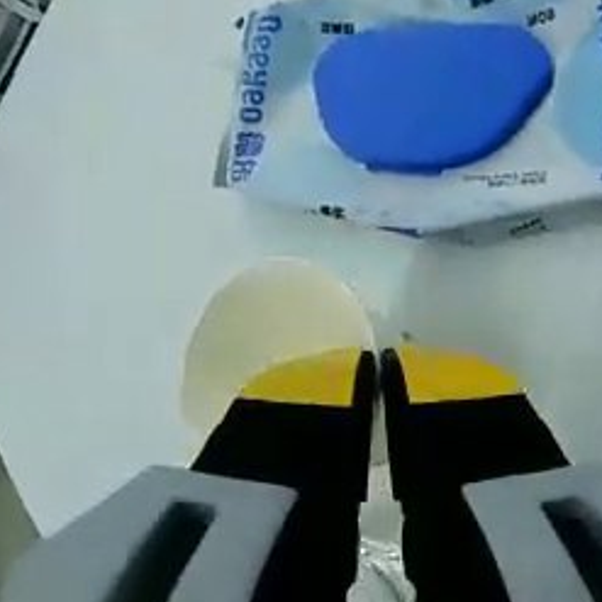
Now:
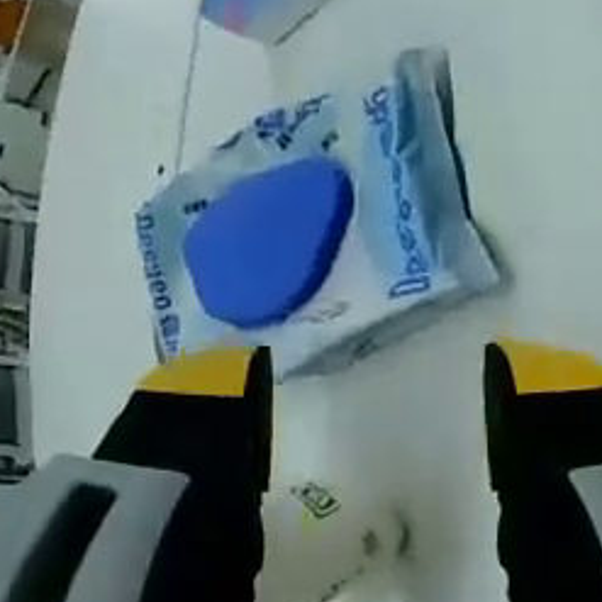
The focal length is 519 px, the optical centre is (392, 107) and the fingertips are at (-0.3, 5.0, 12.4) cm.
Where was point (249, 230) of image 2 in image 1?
[413, 73]
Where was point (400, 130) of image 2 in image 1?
out of view
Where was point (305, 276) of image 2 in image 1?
[485, 138]
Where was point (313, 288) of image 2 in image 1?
[486, 152]
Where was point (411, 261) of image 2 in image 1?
out of view
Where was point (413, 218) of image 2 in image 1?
out of view
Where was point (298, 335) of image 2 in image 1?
[463, 193]
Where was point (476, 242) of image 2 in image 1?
out of view
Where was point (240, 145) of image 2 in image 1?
out of view
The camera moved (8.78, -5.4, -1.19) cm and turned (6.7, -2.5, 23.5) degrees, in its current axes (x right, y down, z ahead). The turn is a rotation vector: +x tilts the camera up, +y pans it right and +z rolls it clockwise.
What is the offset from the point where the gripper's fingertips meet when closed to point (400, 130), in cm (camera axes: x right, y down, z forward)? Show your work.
Match in image 1: out of view, so can't triangulate
Depth by eye ≈ 19.8 cm
Right of the camera = (x - centre x) · depth / focal length = (400 - 392) · 19.8 / 519 = 0.3 cm
Down from the camera = (y - centre y) · depth / focal length = (130 - 107) · 19.8 / 519 = 0.9 cm
Offset = (right, down, depth) - fingertips = (0.3, 0.9, 19.8) - (-0.3, 5.0, 12.4) = (0.6, -4.1, 7.4) cm
Between the fingers? no
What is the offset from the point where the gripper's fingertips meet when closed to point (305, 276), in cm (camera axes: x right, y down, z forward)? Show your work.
Match in image 1: (485, 138)
Lens distortion: small
Corrected for the turn = (485, 138) rotated by (-6.7, 2.5, -23.5) degrees = (526, 153)
Disparity in x = 526 - 305 = 221 px
Pixels from centre = 526 - 392 = 134 px
Depth = (focal length · move right - pixels from centre · move ahead) / disparity = (519 · 8.78 - 134 · (-1.19)) / 221 = (4556.82 - (-159.46)) / 221 = 4716.28 / 221 = 21.3 cm
Right of the camera ≈ -3.8 cm
Down from the camera ≈ 7.3 cm
Offset = (right, down, depth) - fingertips = (-3.8, 7.3, 21.3) - (-0.3, 5.0, 12.4) = (-3.5, 2.3, 8.9) cm
Between the fingers? no
